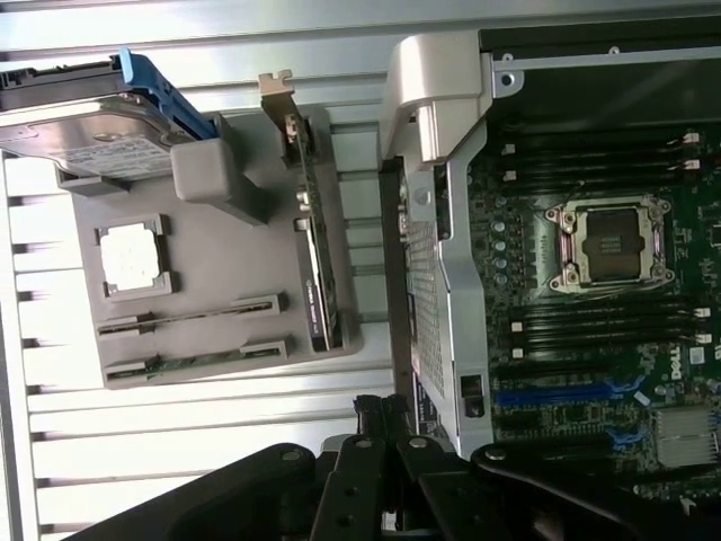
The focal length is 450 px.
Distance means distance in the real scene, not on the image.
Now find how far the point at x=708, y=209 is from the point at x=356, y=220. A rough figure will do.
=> Approximately 11in.
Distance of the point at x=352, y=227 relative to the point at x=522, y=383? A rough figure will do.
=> Approximately 7in.
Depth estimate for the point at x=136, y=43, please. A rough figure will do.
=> Approximately 14in.
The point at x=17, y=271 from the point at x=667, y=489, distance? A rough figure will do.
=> Approximately 23in.
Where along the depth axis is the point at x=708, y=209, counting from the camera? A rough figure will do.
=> Approximately 14in.
